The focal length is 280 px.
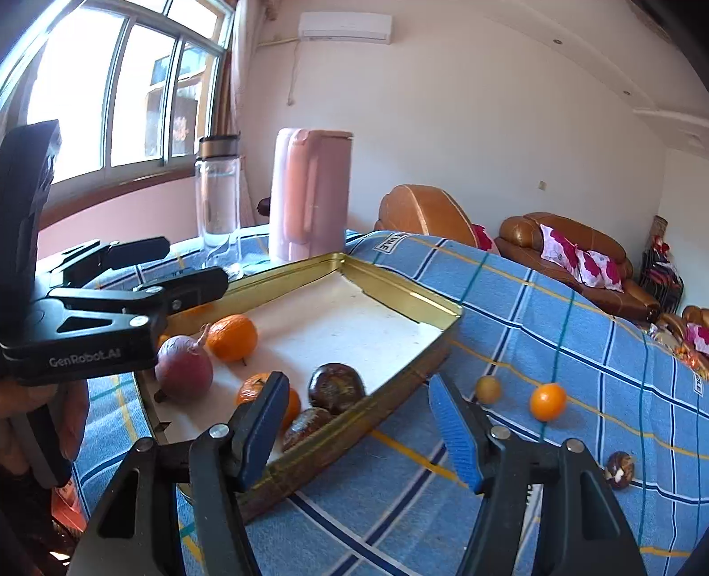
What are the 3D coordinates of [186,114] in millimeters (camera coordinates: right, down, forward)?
(-1256, -1324, 1461)

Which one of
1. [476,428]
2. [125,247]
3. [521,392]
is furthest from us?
[521,392]

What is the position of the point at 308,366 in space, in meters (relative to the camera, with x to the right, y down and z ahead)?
(-0.043, 0.071, 0.240)

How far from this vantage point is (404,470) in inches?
6.15

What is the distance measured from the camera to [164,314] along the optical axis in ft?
0.32

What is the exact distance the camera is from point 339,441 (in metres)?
0.15

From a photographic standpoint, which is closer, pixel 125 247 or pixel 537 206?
pixel 125 247

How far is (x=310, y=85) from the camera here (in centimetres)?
194.7

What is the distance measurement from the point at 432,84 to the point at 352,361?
2613 millimetres

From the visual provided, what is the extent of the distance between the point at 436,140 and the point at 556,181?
54.77 inches

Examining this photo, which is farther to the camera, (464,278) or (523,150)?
(523,150)

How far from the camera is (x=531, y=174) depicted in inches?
85.02

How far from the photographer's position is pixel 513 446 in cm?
6.1

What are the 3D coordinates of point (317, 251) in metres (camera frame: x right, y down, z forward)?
(-0.058, -0.059, 0.433)

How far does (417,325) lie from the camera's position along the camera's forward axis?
0.31 meters

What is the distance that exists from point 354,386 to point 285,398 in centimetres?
9.7

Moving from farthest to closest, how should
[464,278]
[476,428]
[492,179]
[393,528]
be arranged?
[492,179]
[464,278]
[393,528]
[476,428]

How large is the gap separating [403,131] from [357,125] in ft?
1.32

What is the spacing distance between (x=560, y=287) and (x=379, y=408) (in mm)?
338

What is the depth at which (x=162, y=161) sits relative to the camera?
125.8cm

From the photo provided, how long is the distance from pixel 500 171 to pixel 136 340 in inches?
111.33

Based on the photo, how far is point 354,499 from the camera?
135 mm

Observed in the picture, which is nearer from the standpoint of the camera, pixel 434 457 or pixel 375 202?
pixel 434 457
